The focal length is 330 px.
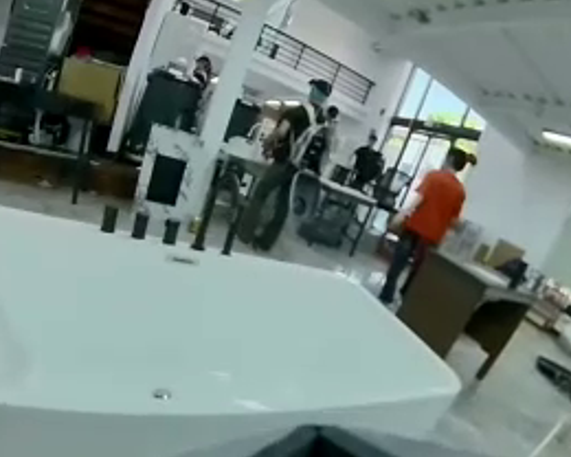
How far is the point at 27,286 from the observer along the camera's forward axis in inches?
34.30

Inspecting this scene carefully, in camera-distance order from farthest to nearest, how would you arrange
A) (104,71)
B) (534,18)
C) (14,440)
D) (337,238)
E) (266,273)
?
(337,238) → (104,71) → (534,18) → (266,273) → (14,440)

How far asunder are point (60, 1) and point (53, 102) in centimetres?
122.4

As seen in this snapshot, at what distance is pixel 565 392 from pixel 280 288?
3.225m

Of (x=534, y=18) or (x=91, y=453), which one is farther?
(x=534, y=18)

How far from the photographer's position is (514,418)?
172.8cm

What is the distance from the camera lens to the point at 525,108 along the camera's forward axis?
384.7 cm

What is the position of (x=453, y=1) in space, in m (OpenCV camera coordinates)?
(1.570, -2.241, 2.692)

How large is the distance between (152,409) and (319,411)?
0.327 m

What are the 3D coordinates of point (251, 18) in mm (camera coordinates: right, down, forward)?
(-361, -2151, 3146)

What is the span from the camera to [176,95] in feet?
10.964

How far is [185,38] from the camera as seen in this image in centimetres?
449.7

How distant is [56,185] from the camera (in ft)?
9.369

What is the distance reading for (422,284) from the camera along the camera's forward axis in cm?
196.3

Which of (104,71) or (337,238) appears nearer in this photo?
(104,71)

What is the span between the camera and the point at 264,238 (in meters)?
3.295

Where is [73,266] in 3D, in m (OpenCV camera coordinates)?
(-0.654, 0.106, 0.927)

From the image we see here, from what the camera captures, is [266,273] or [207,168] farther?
[207,168]

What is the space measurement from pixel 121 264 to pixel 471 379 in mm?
2424

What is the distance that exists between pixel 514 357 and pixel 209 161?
377.1 cm

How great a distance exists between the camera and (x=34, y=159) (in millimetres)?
2694

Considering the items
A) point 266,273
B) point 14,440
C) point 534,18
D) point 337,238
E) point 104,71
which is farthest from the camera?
point 337,238

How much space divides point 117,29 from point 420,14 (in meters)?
3.800
